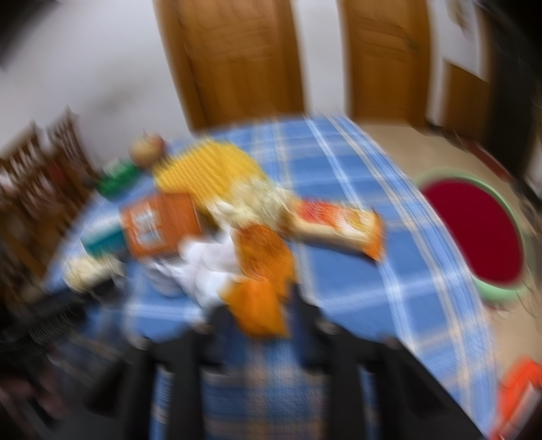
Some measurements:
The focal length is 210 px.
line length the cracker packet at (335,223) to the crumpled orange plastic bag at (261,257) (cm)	7.1
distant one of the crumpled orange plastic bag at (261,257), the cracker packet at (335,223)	cracker packet
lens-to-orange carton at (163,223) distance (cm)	12.7
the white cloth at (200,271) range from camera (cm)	13.0
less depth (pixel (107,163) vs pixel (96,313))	pixel (96,313)
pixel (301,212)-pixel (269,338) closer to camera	pixel (269,338)
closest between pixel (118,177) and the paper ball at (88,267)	paper ball at (88,267)
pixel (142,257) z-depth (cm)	13.6
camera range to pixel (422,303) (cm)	11.9
